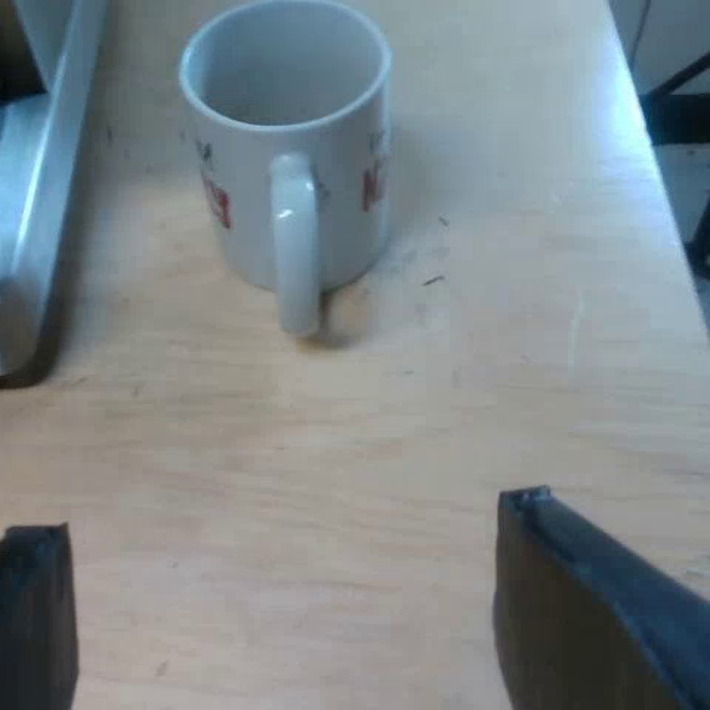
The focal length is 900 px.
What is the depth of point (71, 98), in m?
0.451
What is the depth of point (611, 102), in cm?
47.0
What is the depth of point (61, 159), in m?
0.427
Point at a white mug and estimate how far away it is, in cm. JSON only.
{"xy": [286, 148], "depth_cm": 33.7}
